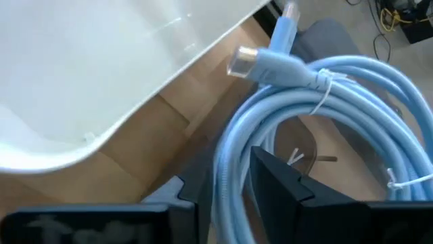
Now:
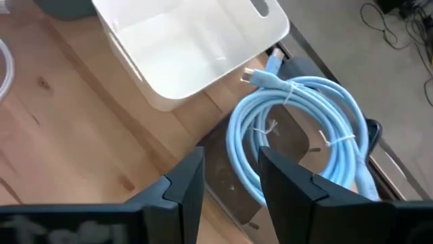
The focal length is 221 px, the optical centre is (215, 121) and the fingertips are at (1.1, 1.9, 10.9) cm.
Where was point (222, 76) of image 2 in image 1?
[187, 67]
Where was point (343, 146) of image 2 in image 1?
[423, 189]
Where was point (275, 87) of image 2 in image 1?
[297, 85]
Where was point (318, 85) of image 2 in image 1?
[361, 72]
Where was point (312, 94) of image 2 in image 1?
[361, 93]
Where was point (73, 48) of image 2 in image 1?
out of view
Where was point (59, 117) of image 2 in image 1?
out of view
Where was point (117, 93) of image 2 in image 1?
out of view
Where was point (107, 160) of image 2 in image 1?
out of view
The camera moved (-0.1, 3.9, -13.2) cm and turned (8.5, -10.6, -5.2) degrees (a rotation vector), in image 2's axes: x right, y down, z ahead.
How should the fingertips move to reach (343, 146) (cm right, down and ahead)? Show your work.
Same point in image 1: (423, 189)
Lens distortion: small
With the camera's turn undone = (423, 189) rotated by (-8.5, 10.6, 5.2) degrees = (529, 277)
Parallax in x = 529 - 343 = 186 px
Pixels from centre = 529 - 215 = 314 px
Depth = (focal length * move right - pixels from centre * move ahead) / parallax = (221 * (-0.1) - 314 * (-13.2)) / 186 = (-22.1 - (-4144.8)) / 186 = 4122.7 / 186 = 22.2 cm
Right of the camera ≈ 13.0 cm
Down from the camera ≈ 2.6 cm
From the fingertips = (right, down, depth) - fingertips = (13.0, 2.6, 22.2) - (1.1, 1.9, 10.9) = (11.9, 0.7, 11.3) cm
Is that point where the fingertips would close? no
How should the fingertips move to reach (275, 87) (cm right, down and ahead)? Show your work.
Same point in image 1: (297, 85)
Lens distortion: small
With the camera's turn undone = (297, 85) rotated by (-8.5, 10.6, 5.2) degrees = (348, 126)
Parallax in x = 348 - 275 = 73 px
Pixels from centre = 348 - 215 = 133 px
Depth = (focal length * move right - pixels from centre * move ahead) / parallax = (221 * (-0.1) - 133 * (-13.2)) / 73 = (-22.1 - (-1755.6)) / 73 = 1733.5 / 73 = 23.7 cm
Right of the camera = (x - centre x) * depth / focal length = (275 - 215) * 23.7 / 221 = 6.4 cm
Down from the camera = (y - centre y) * depth / focal length = (87 - 121) * 23.7 / 221 = -3.6 cm
From the fingertips = (right, down, depth) - fingertips = (6.4, -3.6, 23.7) - (1.1, 1.9, 10.9) = (5.3, -5.5, 12.8) cm
Is that point where the fingertips would close? no
